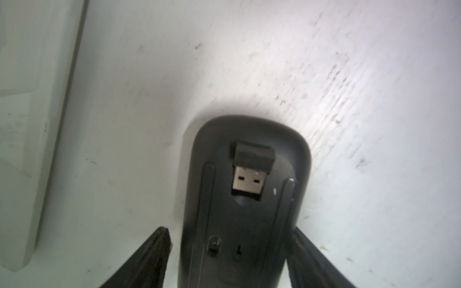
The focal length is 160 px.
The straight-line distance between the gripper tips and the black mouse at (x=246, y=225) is 0.028 m.
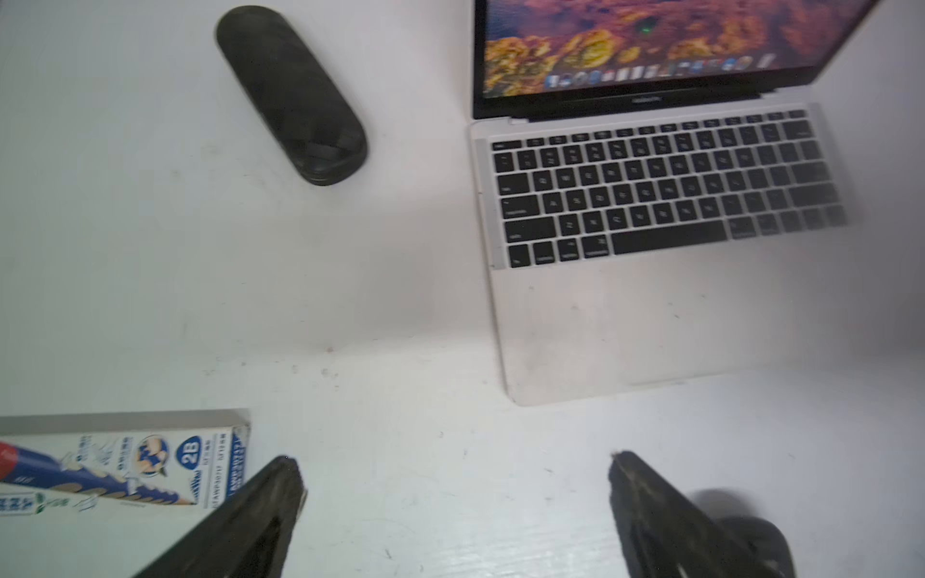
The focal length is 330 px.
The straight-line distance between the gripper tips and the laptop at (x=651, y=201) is 0.252 m.
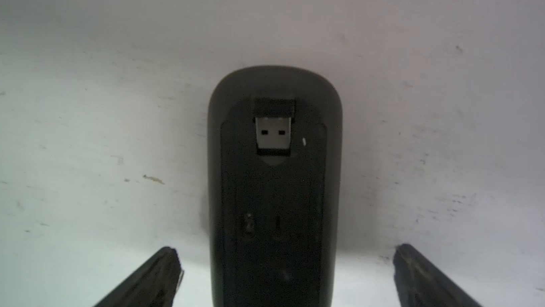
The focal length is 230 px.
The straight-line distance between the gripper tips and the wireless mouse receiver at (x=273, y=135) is 0.050 m.
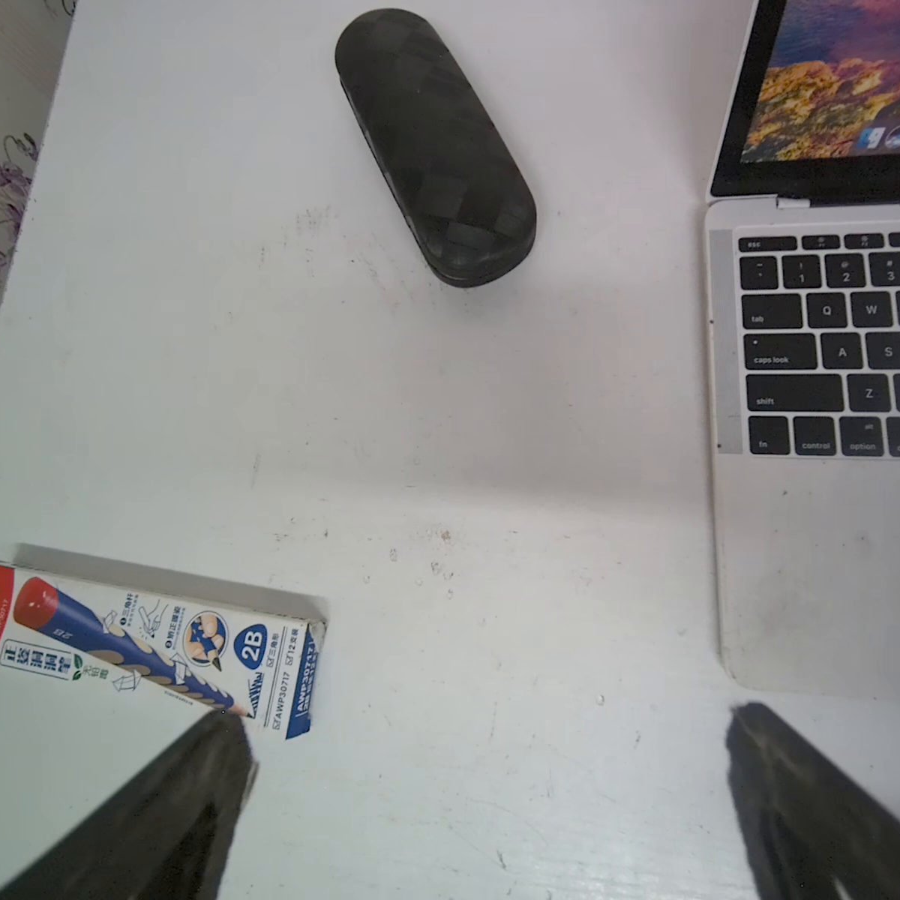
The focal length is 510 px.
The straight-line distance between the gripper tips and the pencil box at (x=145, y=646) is 0.222 m.
